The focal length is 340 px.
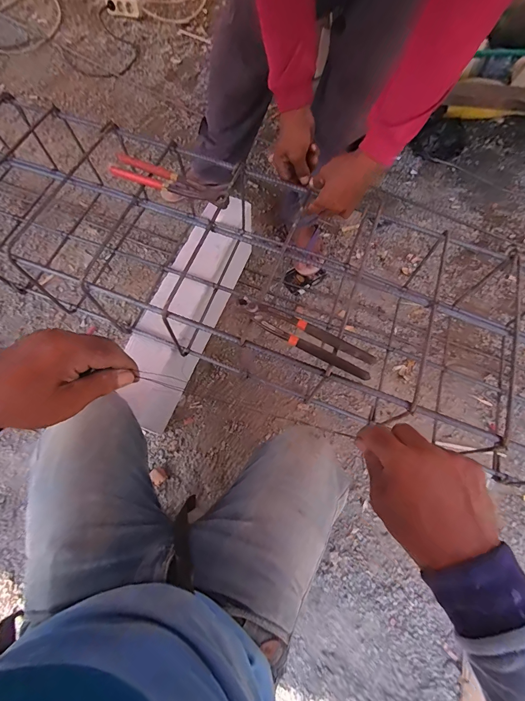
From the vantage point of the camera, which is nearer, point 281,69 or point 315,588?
point 281,69

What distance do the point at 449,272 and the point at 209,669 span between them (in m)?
1.047

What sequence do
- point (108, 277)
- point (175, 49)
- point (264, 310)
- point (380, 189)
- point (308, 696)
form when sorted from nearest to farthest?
point (264, 310) < point (308, 696) < point (108, 277) < point (380, 189) < point (175, 49)

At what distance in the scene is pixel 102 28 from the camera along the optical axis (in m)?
1.415

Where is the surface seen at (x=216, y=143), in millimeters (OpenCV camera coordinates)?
(-126, -569, 936)

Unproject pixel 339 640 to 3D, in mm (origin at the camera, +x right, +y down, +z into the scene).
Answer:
(159, 597, 699)

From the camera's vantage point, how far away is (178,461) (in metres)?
0.818

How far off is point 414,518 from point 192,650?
23.9 centimetres

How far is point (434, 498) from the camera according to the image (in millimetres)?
254

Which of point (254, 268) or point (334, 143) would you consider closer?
point (334, 143)

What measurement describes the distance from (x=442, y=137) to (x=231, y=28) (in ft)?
2.573

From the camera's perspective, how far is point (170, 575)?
1.448ft

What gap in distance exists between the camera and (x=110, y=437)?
1.769 ft

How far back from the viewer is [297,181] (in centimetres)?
64.5

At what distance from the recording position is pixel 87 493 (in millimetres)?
489

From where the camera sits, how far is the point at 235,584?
455 mm

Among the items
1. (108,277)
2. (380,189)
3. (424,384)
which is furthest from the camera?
(380,189)

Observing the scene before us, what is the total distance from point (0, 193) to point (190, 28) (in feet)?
3.486

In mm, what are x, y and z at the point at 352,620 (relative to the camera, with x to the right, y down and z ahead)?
(187, 563, 708)

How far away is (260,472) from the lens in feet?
1.893

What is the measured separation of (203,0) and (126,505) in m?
2.046

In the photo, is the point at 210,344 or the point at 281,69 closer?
the point at 281,69

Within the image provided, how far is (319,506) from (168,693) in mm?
337
